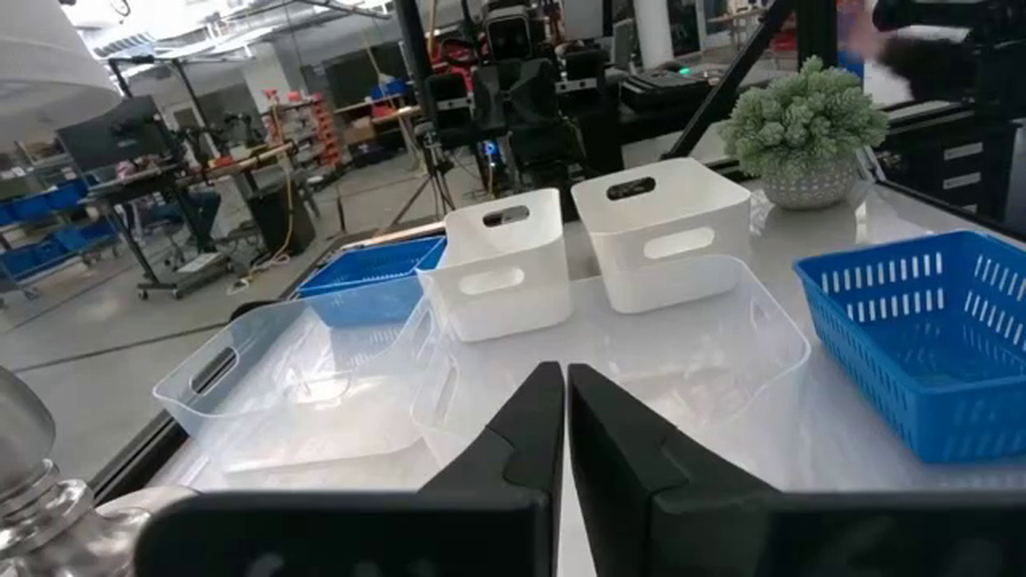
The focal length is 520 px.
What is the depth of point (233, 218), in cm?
400.6
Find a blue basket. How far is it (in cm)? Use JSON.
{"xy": [917, 305], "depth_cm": 35.1}
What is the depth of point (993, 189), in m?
0.74
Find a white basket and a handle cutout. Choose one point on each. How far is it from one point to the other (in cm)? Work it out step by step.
White basket: at (497, 287), depth: about 49.6 cm
Handle cutout: at (678, 242), depth: about 45.4 cm
Offset in the image plane: about 16.5 cm
Depth offset = 49.6 - 45.4 = 4.2 cm
Total distance = sqrt(offset in the image plane^2 + depth offset^2) = sqrt(16.5^2 + 4.2^2) = 17.0 cm
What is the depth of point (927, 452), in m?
0.25
